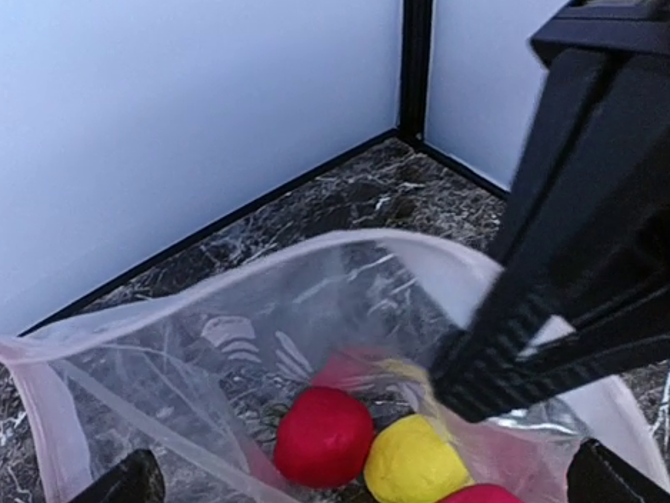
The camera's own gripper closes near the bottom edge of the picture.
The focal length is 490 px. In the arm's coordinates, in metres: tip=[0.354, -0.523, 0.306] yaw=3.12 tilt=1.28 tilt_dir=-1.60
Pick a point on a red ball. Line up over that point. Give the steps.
Red ball: pixel (326, 435)
Where the gripper would land: below the image
Error right in the image ≈ -0.024 m
Error up in the image ≈ 0.106 m
Image right, in the arm's axes = (cos(yaw), sin(yaw)) = (cos(3.12), sin(3.12)) = (-1.000, 0.022)
Image up, in the arm's axes = (-sin(yaw), cos(yaw)) = (-0.022, -1.000)
Move = error right × image right + error up × image up = -0.024 × (-1.000, 0.022) + 0.106 × (-0.022, -1.000) = (0.022, -0.107) m
New position = tip + move = (0.354, -0.523) + (0.022, -0.107) = (0.376, -0.630) m
Distance to move = √(0.022² + (-0.107)²) = 0.109 m
Lined up before the move (within 0.02 m)? 0.109 ≥ 0.02, so no
